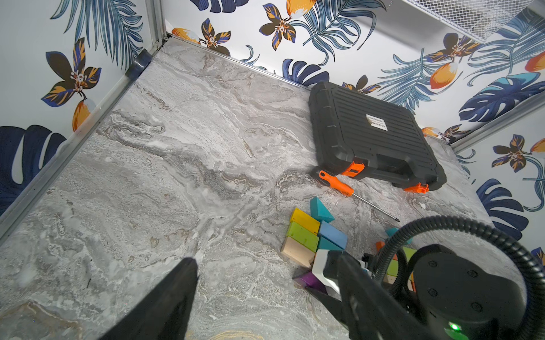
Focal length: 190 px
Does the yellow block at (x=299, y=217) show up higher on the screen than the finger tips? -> yes
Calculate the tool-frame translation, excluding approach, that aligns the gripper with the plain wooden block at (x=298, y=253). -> 5.5 cm right, 21.3 cm down
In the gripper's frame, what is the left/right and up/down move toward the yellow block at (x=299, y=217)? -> 6.4 cm right, 18.5 cm down
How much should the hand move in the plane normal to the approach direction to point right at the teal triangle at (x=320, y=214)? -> 11.0 cm right, 18.5 cm down
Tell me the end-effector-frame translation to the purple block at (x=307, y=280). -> 6.9 cm right, 24.1 cm down, 14.8 cm forward
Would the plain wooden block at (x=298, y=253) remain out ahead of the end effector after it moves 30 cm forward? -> no
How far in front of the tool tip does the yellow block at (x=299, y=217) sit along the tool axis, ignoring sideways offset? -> about 23.6 cm
